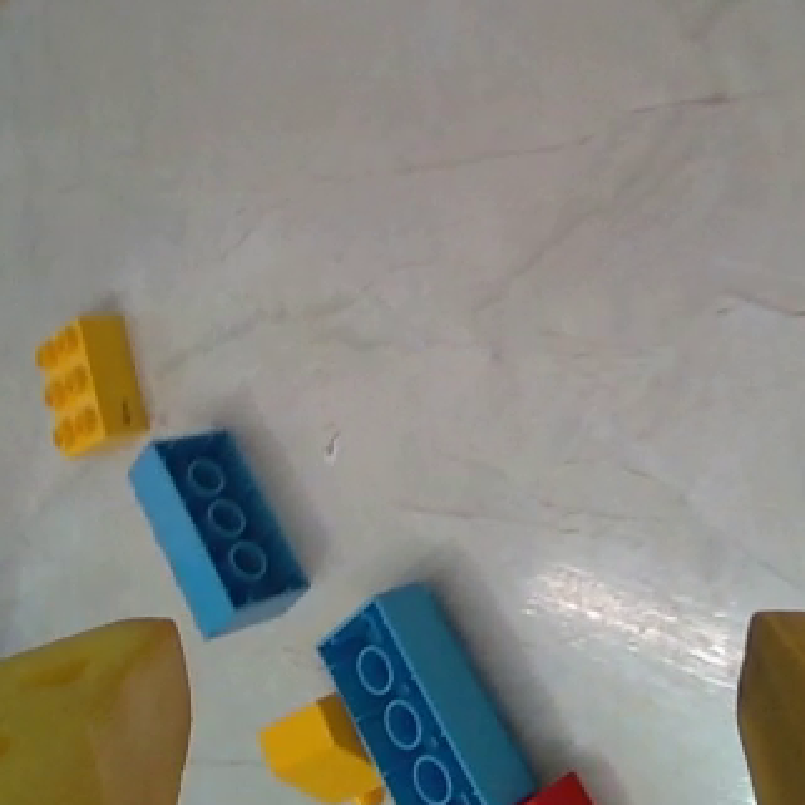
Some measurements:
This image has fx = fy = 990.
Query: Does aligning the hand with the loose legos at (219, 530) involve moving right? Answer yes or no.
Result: No.
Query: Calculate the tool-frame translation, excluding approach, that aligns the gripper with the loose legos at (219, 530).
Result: Left: 7.5 cm and down: 13.3 cm.
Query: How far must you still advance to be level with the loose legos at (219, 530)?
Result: ~18.2 cm.
